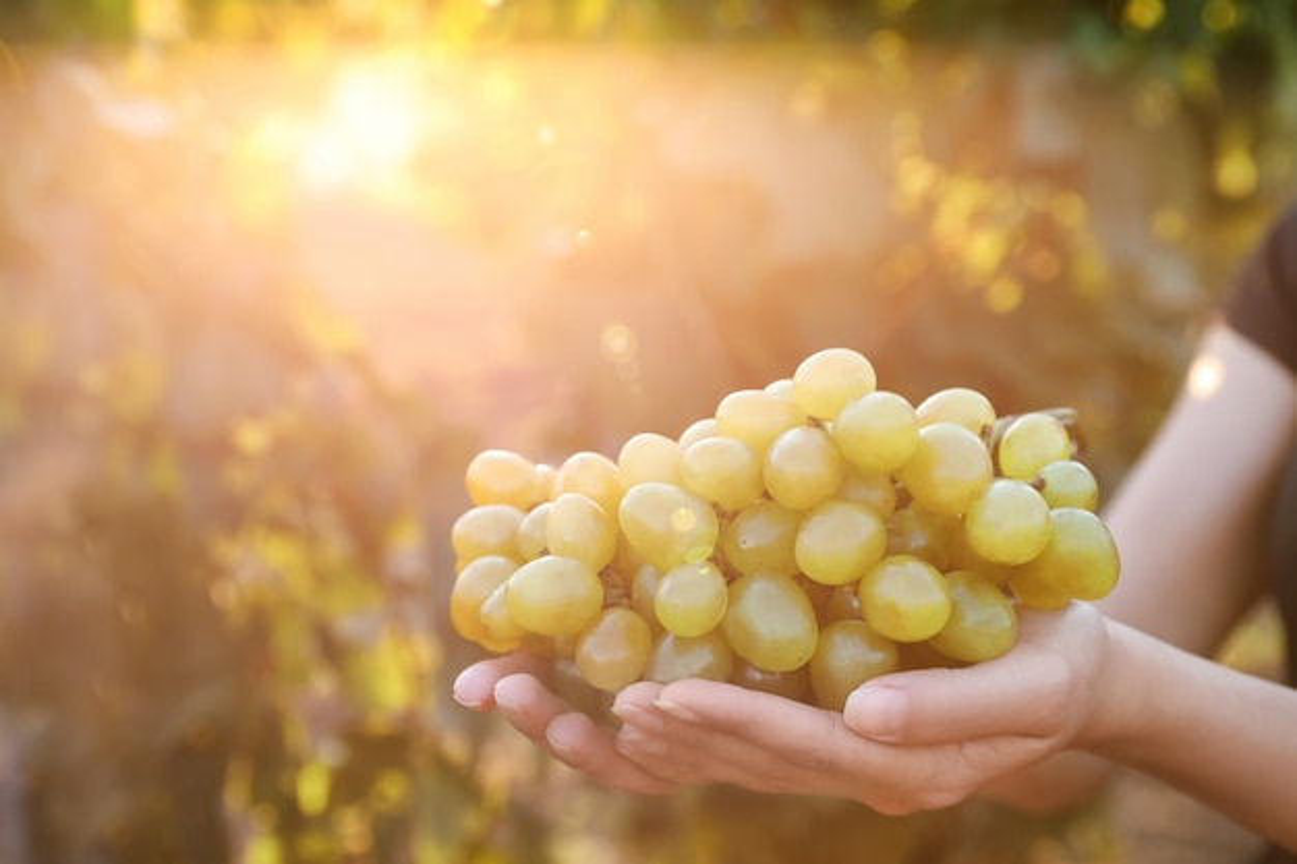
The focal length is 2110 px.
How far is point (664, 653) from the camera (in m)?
0.579
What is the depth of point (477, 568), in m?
0.620
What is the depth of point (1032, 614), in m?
0.602
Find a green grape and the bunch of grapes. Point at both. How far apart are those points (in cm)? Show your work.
Green grape: pixel (1076, 556), depth ≈ 57.8 cm
Bunch of grapes: pixel (786, 541), depth ≈ 58.2 cm
Gap in the image plane ≈ 7.9 cm
Depth gap = 58.2 − 57.8 = 0.4 cm
Distance = √(gap in the image plane² + depth gap²) = √(7.9² + 0.4²) = 7.9 cm
